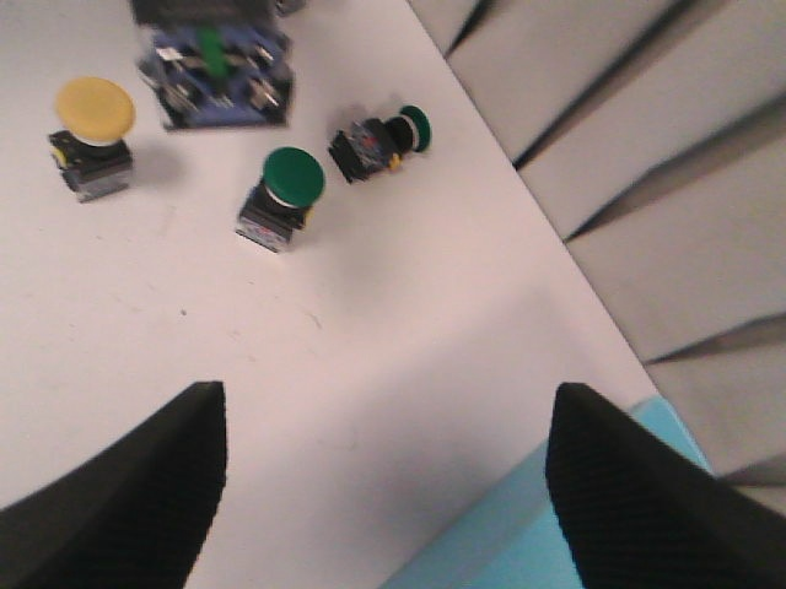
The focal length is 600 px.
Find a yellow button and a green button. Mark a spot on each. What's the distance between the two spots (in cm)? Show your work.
Yellow button: pixel (93, 107), depth ≈ 31.9 cm
Green button: pixel (292, 174), depth ≈ 36.3 cm
Difference across the image ≈ 10.0 cm
Depth difference = 36.3 - 31.9 = 4.4 cm
Distance = sqrt(difference across the image^2 + depth difference^2) = sqrt(10.0^2 + 4.4^2) = 10.9 cm
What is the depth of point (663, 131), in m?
0.424
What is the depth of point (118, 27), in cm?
42.9
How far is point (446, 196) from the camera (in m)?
0.513
